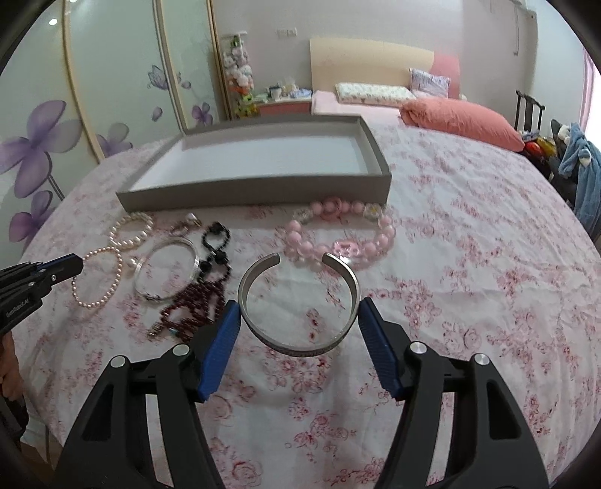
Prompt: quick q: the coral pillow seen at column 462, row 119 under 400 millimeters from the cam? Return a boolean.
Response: false

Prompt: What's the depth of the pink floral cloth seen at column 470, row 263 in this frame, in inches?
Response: 6.3 inches

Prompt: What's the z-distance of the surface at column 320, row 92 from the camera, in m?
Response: 1.771 meters

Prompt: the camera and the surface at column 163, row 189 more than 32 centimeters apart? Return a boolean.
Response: false

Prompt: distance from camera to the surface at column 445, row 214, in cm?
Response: 20.3 centimeters

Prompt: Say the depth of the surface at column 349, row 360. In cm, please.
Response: 12.3 centimeters

